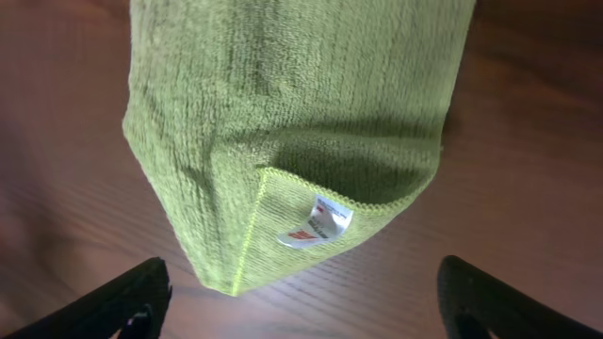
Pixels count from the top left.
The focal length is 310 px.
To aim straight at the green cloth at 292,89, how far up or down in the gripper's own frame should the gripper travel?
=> Roughly 4.0 centimetres up.
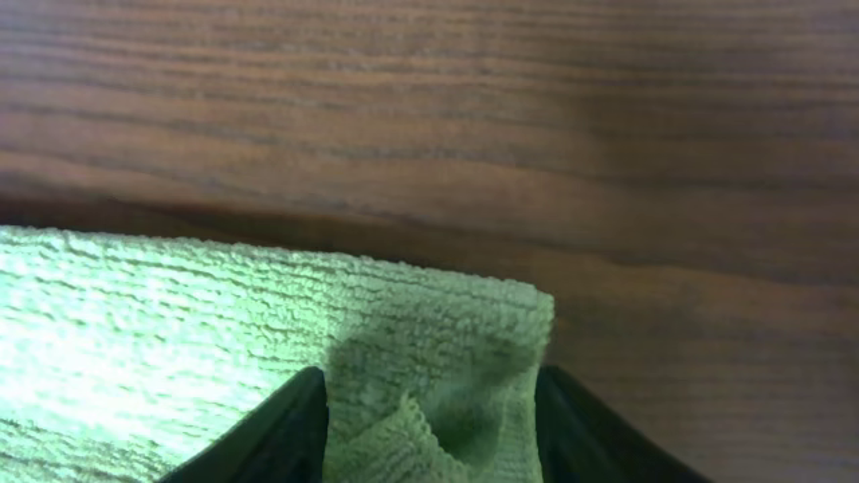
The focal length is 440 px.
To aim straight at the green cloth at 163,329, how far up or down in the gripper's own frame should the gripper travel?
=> Roughly 0.6 centimetres up.
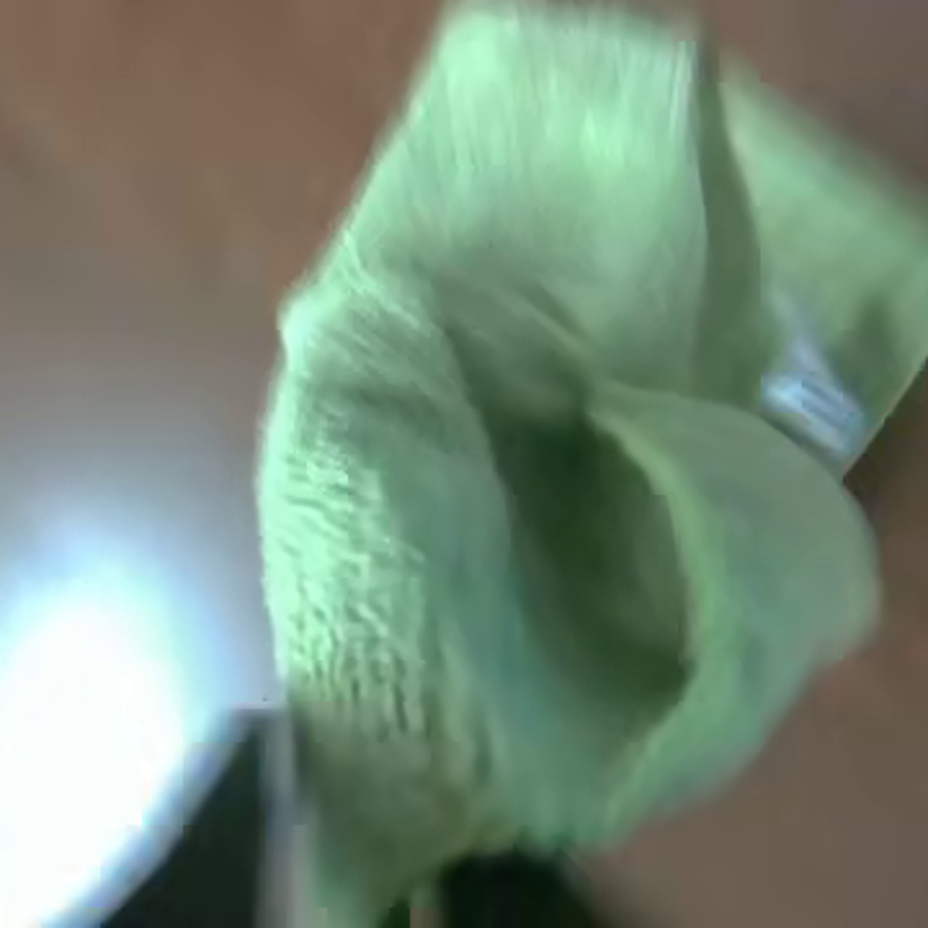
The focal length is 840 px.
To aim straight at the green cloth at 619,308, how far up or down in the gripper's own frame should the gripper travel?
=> Roughly 0.7 centimetres up.
